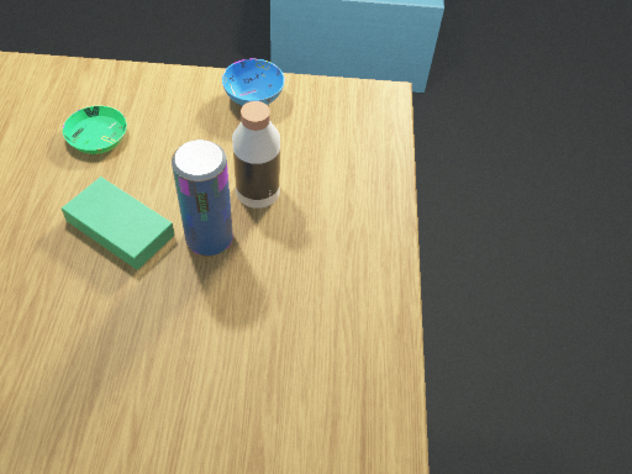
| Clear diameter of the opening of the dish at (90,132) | 74 mm |
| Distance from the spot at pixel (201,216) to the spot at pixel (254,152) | 91 mm |
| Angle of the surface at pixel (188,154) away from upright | 90° |
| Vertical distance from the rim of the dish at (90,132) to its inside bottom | 12 mm |
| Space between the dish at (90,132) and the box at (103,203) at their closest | 50 mm |
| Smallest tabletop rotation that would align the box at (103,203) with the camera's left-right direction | 35° |
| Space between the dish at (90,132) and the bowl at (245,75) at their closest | 128 mm |
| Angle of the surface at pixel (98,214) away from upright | 90° |
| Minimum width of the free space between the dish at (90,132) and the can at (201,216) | 151 mm |
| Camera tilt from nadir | 36° |
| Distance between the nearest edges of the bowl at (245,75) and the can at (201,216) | 166 mm |
